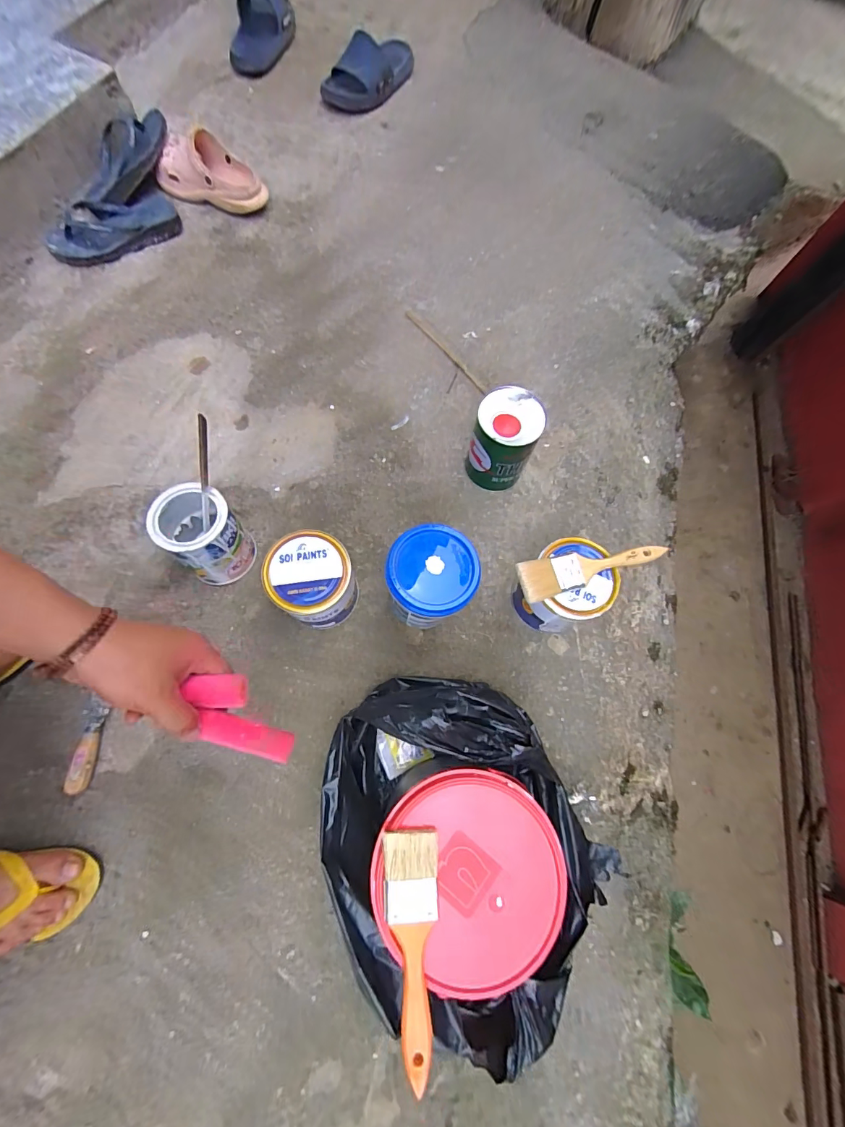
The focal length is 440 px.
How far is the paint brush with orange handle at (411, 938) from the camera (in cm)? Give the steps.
Edges: (416, 829), (416, 1100)
True size ≈ 23.6 cm
Size in the image = 1100 - 829 = 271 px
Depth = focal length · true size / size in the image = 440 · 23.6 / 271 = 38.3 cm
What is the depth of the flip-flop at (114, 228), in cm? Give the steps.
Edges: (47, 241), (180, 218)
True size ≈ 26.7 cm
Size in the image = √((180 - 47)² + (241 - 218)²) = 135 px
Depth = focal length · true size / size in the image = 440 · 26.7 / 135 = 87.0 cm
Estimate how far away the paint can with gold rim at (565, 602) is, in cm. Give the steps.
Edges: (512, 591), (619, 591)
True size ≈ 15.1 cm
Size in the image = 619 - 512 = 107 px
Depth = focal length · true size / size in the image = 440 · 15.1 / 107 = 62.1 cm
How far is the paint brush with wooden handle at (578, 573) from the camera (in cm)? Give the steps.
Edges: (520, 585), (668, 548)
True size ≈ 19.3 cm
Size in the image = √((668 - 520)² + (585 - 548)²) = 153 px
Depth = focal length · true size / size in the image = 440 · 19.3 / 153 = 55.5 cm
